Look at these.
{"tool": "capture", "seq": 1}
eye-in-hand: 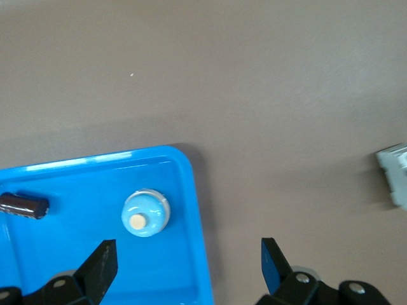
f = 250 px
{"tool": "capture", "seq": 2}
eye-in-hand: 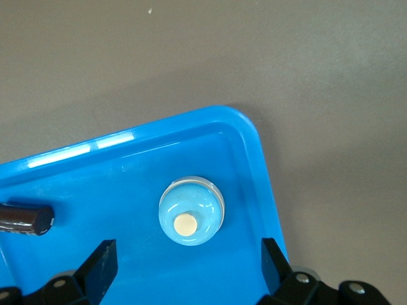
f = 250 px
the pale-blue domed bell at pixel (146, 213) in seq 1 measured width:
6 cm
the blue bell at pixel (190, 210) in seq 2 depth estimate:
21 cm
